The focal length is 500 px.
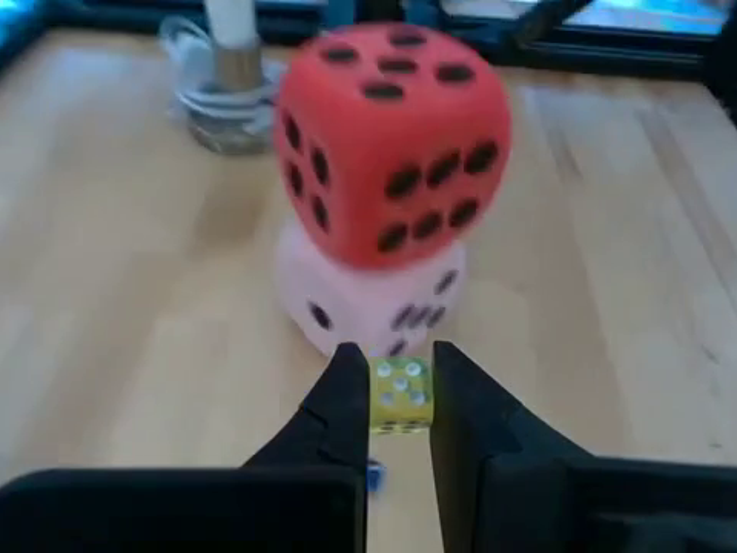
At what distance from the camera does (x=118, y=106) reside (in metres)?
0.446

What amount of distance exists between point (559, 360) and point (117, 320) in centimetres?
27.5

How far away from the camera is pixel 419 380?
9.2cm

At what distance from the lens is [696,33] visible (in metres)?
0.545

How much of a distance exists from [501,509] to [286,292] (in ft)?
0.751

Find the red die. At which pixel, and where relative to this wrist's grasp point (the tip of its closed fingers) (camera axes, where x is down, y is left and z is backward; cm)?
(392, 146), offset (-6.7, -0.6, -7.2)

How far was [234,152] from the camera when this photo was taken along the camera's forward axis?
0.410 metres

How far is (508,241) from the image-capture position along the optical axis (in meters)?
0.378

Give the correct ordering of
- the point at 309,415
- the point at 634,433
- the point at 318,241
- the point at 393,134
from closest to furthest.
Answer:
the point at 309,415
the point at 393,134
the point at 318,241
the point at 634,433

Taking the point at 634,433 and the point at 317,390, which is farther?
the point at 634,433

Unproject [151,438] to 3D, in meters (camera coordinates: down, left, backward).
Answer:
(0.086, 0.115, -0.254)

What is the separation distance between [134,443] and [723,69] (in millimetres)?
635

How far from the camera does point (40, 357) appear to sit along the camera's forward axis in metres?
0.276

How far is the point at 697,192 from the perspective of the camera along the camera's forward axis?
43.7 cm

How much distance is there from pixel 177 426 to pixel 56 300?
125 mm

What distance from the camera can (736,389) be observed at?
0.314 meters

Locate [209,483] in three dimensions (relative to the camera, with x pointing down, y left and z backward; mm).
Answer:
(15, 12, -35)

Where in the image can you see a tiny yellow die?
(401, 394)

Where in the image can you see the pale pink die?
(366,300)

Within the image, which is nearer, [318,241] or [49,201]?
[318,241]
